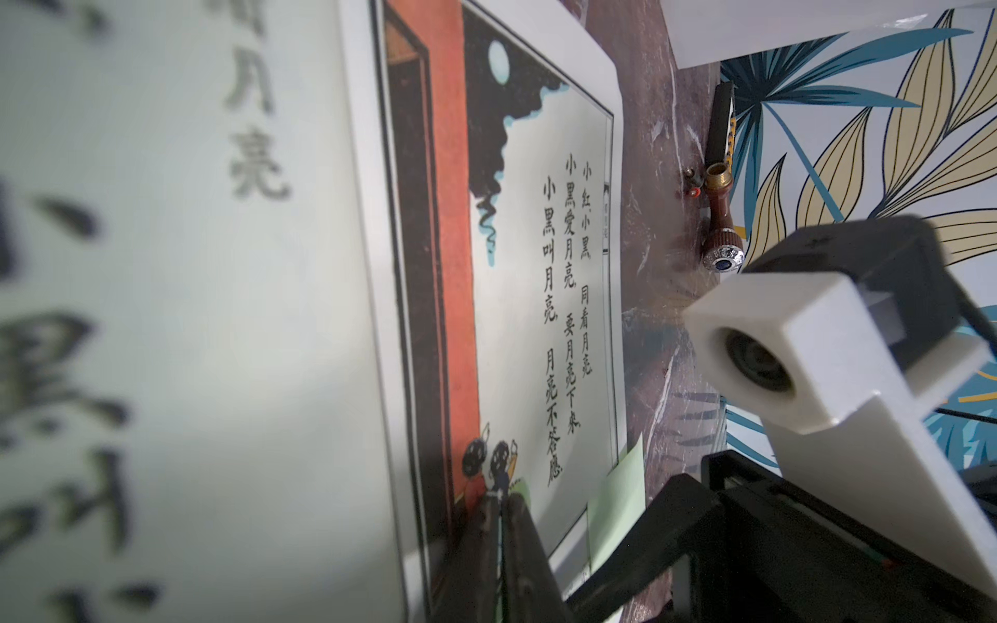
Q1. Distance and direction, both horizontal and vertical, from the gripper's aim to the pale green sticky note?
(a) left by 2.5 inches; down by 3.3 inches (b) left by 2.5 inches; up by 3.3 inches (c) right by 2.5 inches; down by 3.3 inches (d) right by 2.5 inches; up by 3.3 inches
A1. c

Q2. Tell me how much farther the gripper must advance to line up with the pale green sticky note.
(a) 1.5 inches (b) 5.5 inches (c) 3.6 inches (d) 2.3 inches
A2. d

